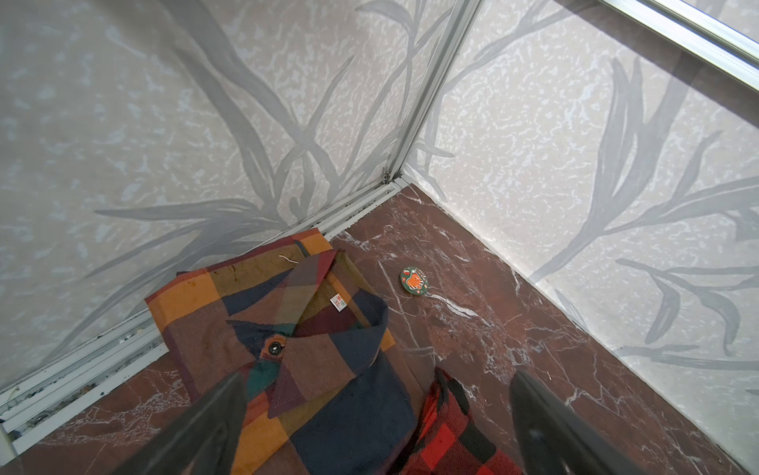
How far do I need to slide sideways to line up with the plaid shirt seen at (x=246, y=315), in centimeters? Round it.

13 to the left

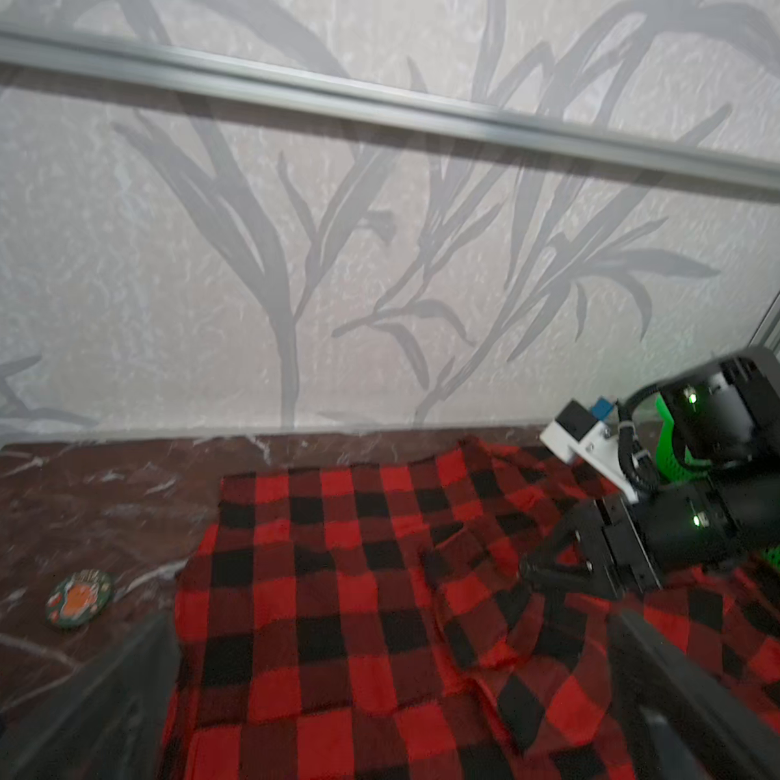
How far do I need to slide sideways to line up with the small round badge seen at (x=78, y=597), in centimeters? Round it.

27 to the left

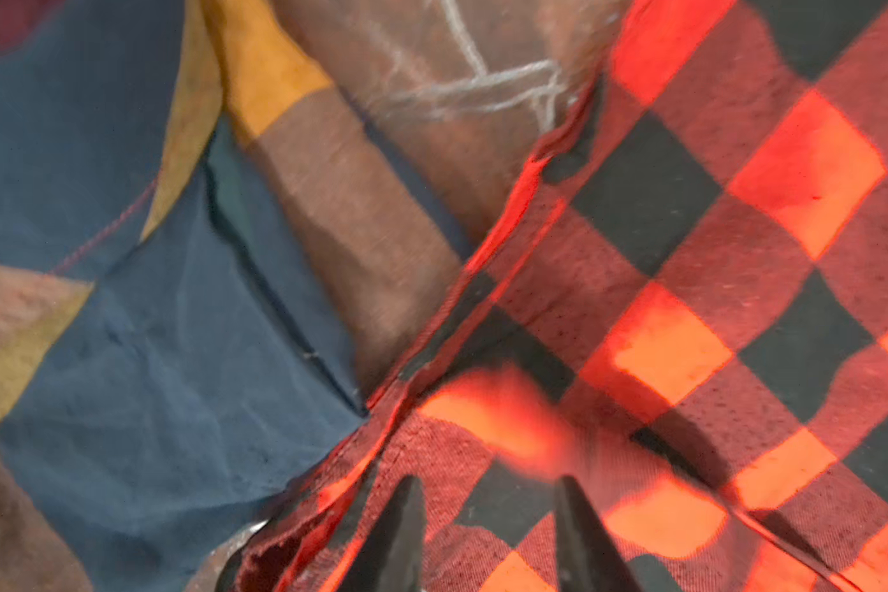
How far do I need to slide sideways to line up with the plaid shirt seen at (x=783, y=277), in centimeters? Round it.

10 to the right

